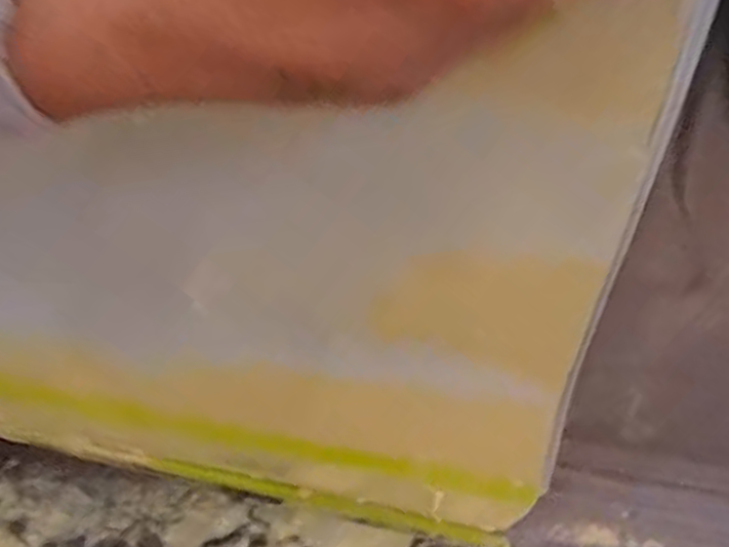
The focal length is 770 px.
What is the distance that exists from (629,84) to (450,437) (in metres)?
0.231

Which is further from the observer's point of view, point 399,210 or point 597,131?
point 399,210

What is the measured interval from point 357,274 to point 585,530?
293 millimetres

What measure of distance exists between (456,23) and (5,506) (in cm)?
102.8

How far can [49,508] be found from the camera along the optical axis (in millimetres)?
1000

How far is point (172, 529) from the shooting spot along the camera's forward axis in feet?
3.171

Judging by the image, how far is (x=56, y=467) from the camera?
3.406 ft

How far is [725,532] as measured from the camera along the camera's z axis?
522mm

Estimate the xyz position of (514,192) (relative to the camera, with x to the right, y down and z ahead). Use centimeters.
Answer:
(5.8, -3.2, 30.1)

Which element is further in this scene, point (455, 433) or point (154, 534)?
point (154, 534)

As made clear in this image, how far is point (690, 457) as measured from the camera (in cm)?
51.0

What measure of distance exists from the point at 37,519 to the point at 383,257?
84.6cm

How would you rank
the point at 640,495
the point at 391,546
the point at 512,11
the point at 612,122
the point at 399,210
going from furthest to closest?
the point at 391,546
the point at 640,495
the point at 399,210
the point at 612,122
the point at 512,11

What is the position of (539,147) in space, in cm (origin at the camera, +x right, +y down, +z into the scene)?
(6.4, -4.6, 28.2)

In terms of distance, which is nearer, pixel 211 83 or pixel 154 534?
pixel 211 83

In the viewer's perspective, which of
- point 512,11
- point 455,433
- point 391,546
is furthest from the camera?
point 391,546

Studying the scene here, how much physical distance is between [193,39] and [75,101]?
4.1 cm

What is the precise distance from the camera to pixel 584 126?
0.270 metres

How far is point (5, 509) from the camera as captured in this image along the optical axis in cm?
99.9

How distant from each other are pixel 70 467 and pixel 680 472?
81.8cm

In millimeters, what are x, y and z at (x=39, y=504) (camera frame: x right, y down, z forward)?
(-432, 306, 1003)

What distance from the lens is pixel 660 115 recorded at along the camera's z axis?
0.845 feet

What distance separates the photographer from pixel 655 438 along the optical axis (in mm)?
513
